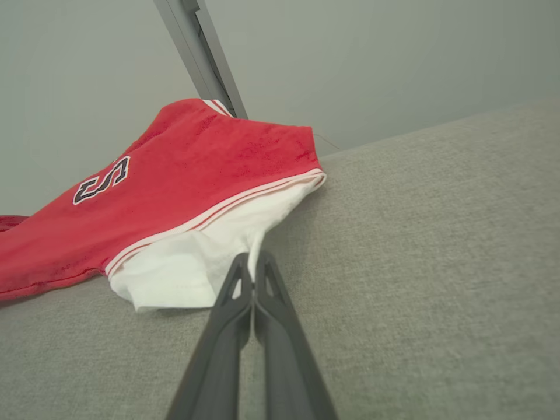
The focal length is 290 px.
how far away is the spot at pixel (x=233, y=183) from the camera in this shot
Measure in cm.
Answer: It's roughly 21.4 centimetres from the lens.
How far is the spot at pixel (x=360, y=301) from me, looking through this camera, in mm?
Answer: Close to 131 millimetres.
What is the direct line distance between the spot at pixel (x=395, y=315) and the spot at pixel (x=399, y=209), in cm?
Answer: It comes to 6.9 centimetres.
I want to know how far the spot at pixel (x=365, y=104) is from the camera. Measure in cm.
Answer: The depth is 51.0 centimetres.
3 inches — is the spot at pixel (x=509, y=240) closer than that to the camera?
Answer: No.
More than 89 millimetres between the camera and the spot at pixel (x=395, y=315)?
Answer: Yes.
